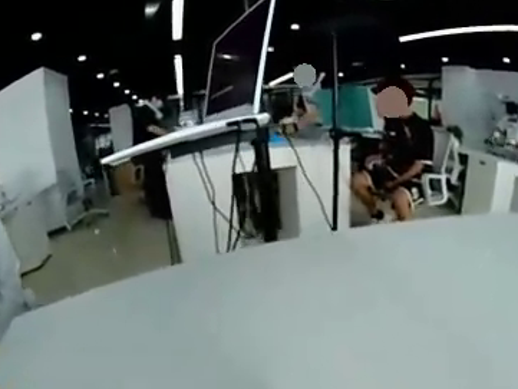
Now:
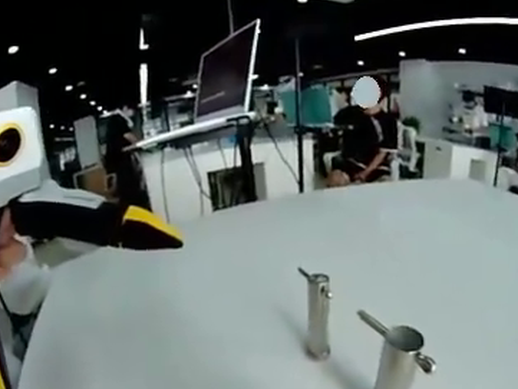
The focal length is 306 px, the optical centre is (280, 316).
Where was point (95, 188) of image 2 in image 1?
[123, 179]
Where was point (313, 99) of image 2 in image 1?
[351, 101]
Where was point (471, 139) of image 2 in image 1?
[515, 155]
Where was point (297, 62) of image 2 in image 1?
[335, 61]
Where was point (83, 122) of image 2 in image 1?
[119, 110]
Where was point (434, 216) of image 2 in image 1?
[508, 293]
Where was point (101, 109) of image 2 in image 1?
[136, 98]
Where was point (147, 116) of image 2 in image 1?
[183, 108]
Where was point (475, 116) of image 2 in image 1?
out of view
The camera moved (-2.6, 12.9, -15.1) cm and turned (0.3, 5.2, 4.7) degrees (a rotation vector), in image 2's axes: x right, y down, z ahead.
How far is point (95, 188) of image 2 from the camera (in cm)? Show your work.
Match in image 1: (123, 179)
Lens distortion: too large to triangulate
Depth: about 351.8 cm
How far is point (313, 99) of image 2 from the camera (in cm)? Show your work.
Match in image 1: (351, 101)
Lens distortion: too large to triangulate
Depth: about 142.1 cm
